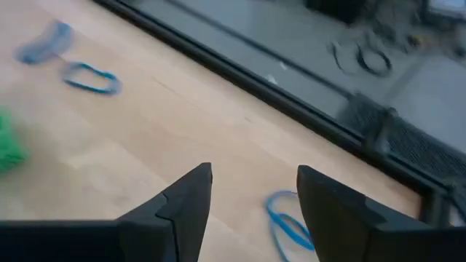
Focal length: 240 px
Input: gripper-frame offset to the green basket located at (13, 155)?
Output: It's 0.221 m to the left, 0.043 m down and 0.105 m forward.
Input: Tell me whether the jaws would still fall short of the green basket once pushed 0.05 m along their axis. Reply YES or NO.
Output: YES
